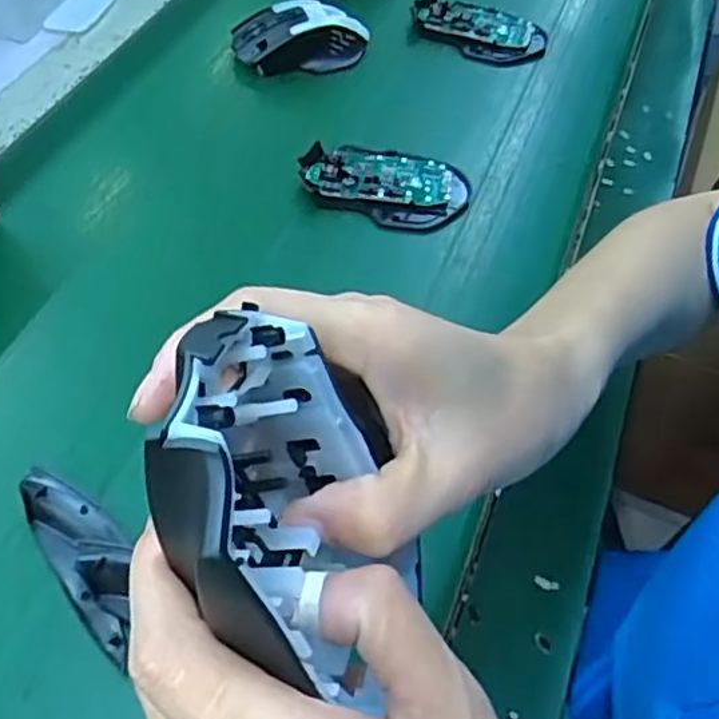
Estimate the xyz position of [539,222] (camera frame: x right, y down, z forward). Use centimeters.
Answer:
(12.1, -9.4, 52.0)

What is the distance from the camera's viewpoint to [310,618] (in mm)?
189

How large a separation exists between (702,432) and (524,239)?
0.776ft

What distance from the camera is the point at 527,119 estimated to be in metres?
0.572

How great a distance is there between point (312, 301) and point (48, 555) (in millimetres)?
234

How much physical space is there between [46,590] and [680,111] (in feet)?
1.794

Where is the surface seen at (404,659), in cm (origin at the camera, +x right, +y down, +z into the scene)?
(0.9, 6.7, 18.3)

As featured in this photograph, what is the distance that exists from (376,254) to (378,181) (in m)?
0.051

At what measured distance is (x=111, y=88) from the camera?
0.584 metres

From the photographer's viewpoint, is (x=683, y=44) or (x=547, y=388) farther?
(x=683, y=44)

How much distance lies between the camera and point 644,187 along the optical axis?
21.27 inches

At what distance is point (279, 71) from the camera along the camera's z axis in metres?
0.591

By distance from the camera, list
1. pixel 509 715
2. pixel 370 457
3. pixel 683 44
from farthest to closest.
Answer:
1. pixel 683 44
2. pixel 509 715
3. pixel 370 457

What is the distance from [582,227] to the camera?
20.57 inches

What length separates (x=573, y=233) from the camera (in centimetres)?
52.0

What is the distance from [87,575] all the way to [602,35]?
59.6 cm

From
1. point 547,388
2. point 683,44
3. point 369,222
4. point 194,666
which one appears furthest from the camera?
point 683,44

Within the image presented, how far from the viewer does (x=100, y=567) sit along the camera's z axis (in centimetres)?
35.0

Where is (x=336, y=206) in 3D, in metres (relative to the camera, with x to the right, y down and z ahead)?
(-0.016, -0.105, 0.509)

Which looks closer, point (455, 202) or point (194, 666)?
point (194, 666)

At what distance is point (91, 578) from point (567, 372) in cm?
23.3

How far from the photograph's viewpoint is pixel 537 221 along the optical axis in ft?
1.708

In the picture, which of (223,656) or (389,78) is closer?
(223,656)
